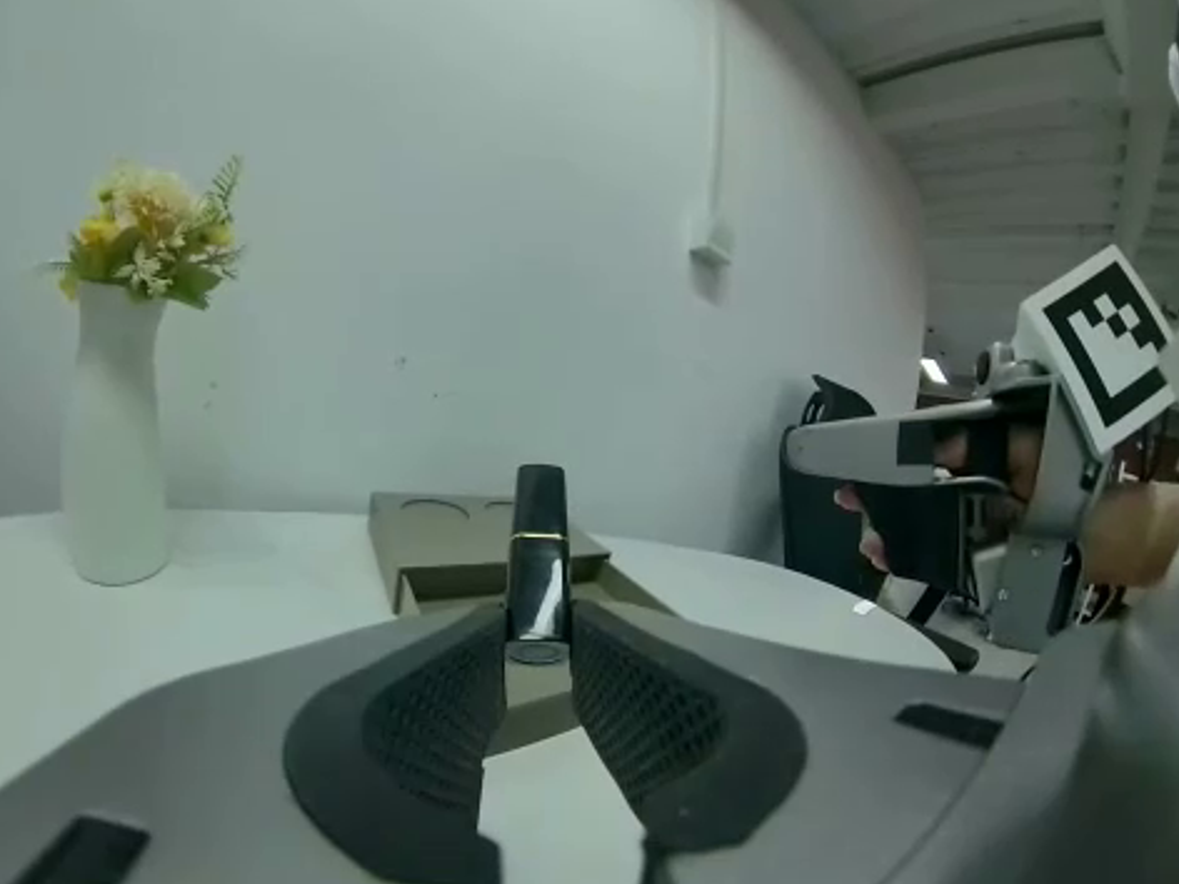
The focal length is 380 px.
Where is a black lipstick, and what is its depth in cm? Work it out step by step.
Position in the image: (540, 540)
Opposite edges: (508, 564), (570, 564)
Apparent size = 570 − 508 = 62 px
Actual size ≈ 2.2 cm
Distance = focal length × actual size / apparent size = 380 × 2.2 / 62 = 13.5 cm
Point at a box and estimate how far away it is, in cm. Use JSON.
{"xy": [438, 535], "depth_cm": 38.4}
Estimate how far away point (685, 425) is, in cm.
74.8
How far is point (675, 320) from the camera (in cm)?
69.7
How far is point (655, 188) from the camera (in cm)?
63.4
